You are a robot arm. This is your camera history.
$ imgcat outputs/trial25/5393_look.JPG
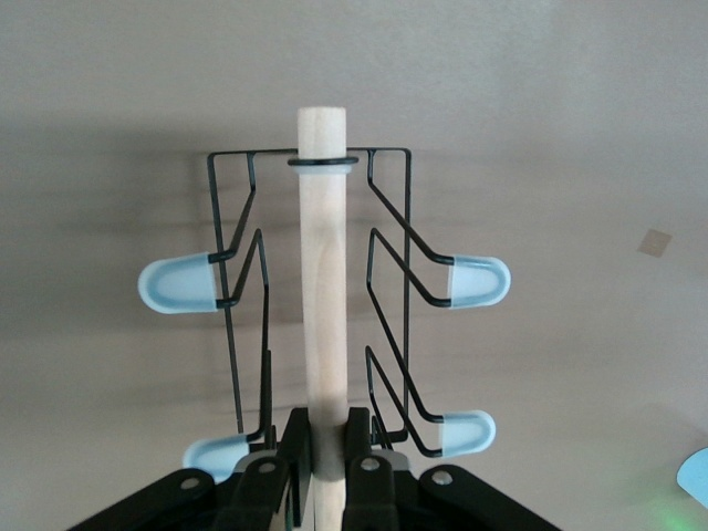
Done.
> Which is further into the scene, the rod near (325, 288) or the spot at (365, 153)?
spot at (365, 153)
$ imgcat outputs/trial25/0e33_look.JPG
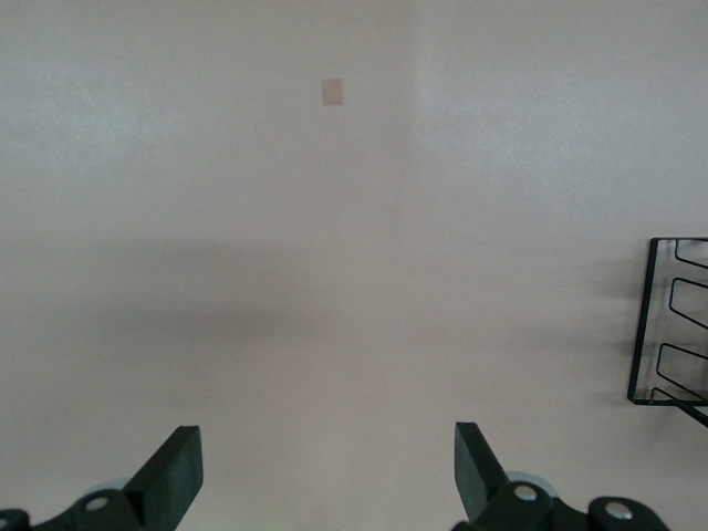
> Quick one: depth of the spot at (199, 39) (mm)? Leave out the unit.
500
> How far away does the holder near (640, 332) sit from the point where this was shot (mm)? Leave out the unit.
559
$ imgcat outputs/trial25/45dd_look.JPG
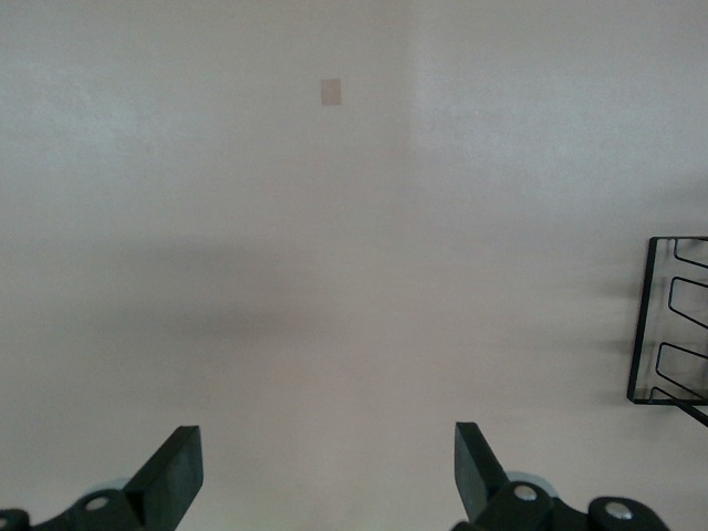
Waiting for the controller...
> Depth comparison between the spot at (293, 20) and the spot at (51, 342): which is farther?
spot at (51, 342)
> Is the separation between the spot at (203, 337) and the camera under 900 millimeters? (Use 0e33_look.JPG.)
Yes.
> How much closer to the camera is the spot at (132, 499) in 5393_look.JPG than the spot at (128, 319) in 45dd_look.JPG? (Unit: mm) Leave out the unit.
467
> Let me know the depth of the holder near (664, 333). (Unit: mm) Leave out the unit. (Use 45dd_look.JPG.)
561
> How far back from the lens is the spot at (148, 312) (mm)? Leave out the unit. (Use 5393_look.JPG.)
343
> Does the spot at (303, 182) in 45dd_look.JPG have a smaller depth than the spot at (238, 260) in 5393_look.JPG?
No.
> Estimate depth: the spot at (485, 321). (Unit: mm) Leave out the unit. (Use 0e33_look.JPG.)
562
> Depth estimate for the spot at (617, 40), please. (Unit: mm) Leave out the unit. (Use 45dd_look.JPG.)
494
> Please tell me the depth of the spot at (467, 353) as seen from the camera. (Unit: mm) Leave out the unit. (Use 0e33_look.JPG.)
571
